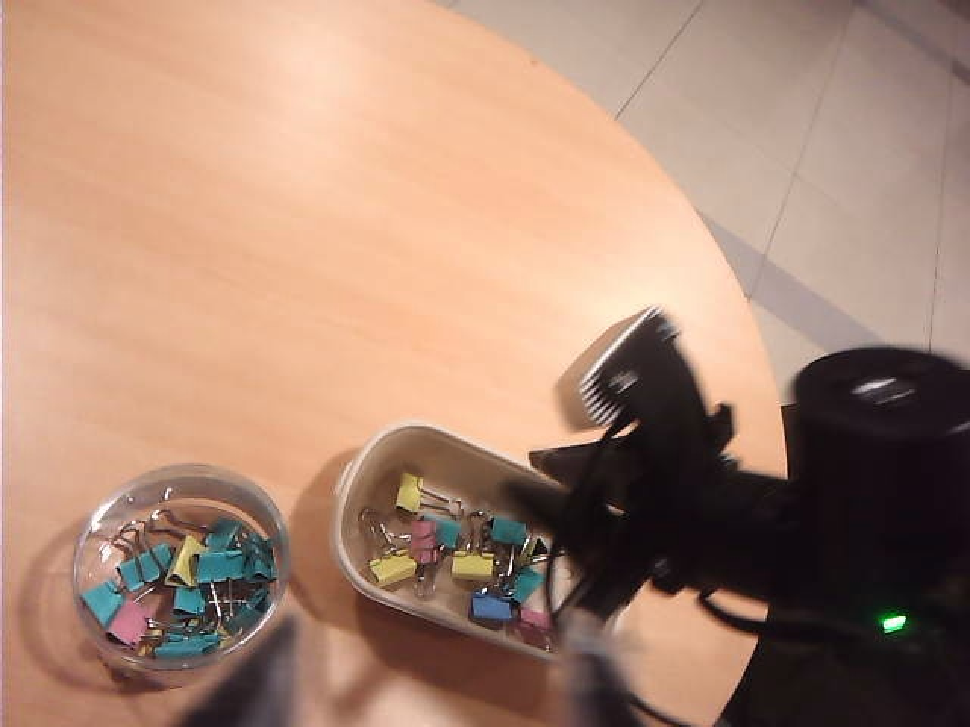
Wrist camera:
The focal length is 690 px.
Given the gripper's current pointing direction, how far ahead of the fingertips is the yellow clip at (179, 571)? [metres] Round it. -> Looks like 0.20 m.
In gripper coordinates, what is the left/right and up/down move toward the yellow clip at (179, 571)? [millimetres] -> You'd move 159 mm left and 191 mm down.
